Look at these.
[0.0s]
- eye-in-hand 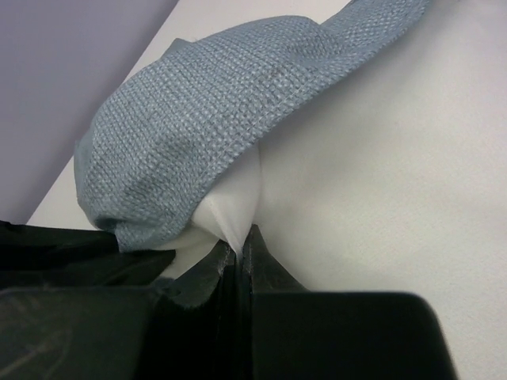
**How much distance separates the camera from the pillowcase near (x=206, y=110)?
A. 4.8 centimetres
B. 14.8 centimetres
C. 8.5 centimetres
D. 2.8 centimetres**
B. 14.8 centimetres

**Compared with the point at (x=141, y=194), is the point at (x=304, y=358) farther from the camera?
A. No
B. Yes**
A. No

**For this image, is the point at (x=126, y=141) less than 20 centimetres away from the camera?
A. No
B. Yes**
B. Yes

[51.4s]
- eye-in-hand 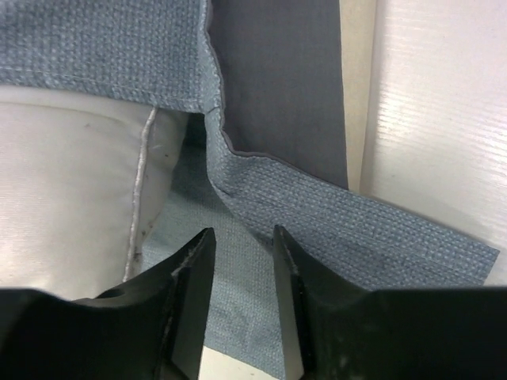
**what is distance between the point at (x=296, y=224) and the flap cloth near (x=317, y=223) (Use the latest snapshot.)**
1.0 centimetres

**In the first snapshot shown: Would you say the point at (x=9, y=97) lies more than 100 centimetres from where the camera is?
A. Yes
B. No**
B. No

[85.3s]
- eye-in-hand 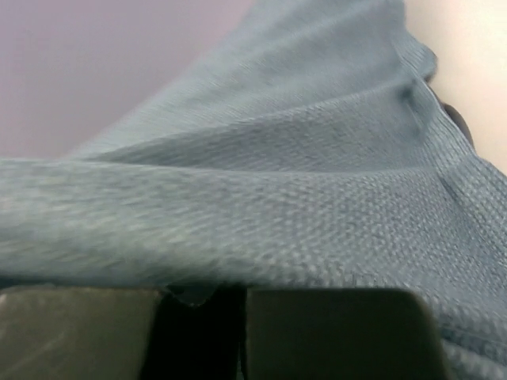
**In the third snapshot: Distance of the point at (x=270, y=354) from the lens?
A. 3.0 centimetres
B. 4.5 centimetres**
A. 3.0 centimetres

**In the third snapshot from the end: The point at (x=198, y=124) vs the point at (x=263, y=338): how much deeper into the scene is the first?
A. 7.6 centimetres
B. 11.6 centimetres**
B. 11.6 centimetres

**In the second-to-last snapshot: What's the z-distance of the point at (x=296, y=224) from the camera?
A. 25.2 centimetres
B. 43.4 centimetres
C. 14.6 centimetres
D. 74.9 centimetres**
C. 14.6 centimetres

